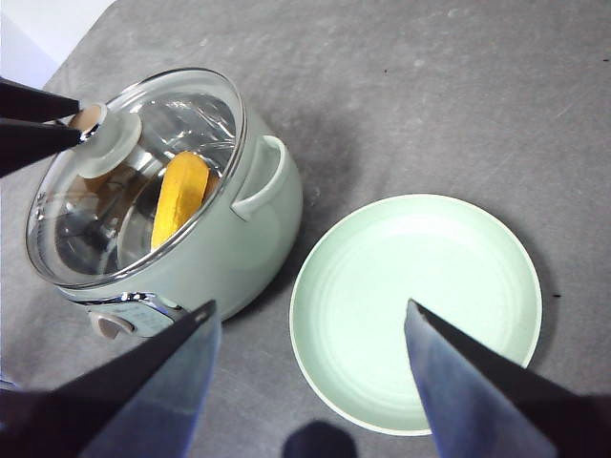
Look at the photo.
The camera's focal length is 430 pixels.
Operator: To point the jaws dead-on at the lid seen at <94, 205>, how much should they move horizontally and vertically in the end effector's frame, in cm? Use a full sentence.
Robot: To center the lid seen at <94, 205> on the tool axis, the gripper moves 23.8 centimeters to the left and 7.6 centimeters down.
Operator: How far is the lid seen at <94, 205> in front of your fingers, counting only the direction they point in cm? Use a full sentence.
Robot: The approach-axis offset between the TCP and the lid seen at <94, 205> is 33.4 centimeters.
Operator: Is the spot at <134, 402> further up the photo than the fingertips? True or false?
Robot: False.
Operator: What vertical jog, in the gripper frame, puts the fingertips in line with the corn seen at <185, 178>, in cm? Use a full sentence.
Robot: For the arm to point straight at the corn seen at <185, 178>, its up/down shift in the gripper's frame is 4.1 centimeters down.
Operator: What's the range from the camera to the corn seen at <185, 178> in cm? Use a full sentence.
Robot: From the viewpoint of this photo, the corn seen at <185, 178> is 44.4 centimeters away.
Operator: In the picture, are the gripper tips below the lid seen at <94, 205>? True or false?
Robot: True.
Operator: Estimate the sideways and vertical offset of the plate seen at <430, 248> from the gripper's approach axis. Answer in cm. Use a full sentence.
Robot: In the gripper frame, pointing the fingers straight at the plate seen at <430, 248> calls for a shift of 10.5 centimeters to the right and 8.3 centimeters down.
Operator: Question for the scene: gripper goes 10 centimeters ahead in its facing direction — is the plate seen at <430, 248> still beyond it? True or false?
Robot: true
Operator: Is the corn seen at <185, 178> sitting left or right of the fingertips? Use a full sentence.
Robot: Aligning the TCP with the corn seen at <185, 178> requires a shift to the left.
